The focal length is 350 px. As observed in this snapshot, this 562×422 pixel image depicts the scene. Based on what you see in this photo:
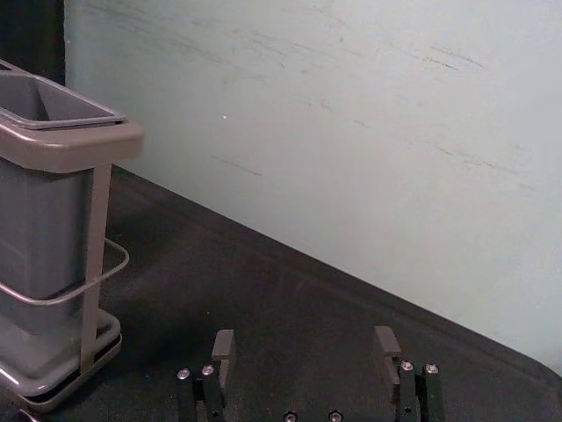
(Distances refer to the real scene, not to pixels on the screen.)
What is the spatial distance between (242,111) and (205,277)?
45.2 centimetres

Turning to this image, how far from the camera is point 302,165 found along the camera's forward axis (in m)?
0.705

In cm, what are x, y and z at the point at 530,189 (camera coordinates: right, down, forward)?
(43.3, -3.9, 59.3)

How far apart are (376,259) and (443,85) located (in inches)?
14.00

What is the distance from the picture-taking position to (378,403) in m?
0.269

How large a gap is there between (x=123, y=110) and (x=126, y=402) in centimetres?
71.6

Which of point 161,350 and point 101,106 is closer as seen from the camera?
point 101,106

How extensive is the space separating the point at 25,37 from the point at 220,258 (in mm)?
706

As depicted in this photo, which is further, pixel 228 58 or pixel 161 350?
pixel 228 58

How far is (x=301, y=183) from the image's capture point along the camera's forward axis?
2.362 ft

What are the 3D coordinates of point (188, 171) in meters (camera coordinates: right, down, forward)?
(-0.211, -0.091, 0.793)

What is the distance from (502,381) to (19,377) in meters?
0.392

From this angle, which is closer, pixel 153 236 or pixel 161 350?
pixel 161 350

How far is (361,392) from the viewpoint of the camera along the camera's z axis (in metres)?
0.274

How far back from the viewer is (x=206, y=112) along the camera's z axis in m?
0.728

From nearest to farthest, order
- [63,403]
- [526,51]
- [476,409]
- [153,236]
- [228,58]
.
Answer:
[63,403] → [476,409] → [153,236] → [526,51] → [228,58]

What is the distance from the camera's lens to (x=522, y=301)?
2.185 feet

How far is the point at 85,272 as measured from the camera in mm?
182

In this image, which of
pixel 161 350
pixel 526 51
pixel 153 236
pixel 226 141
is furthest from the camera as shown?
pixel 226 141

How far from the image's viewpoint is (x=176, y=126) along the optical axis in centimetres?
76.1

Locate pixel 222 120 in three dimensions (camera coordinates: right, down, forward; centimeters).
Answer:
(-12.1, -19.0, 72.4)

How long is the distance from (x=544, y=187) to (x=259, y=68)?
551 mm

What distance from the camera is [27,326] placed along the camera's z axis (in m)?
0.180
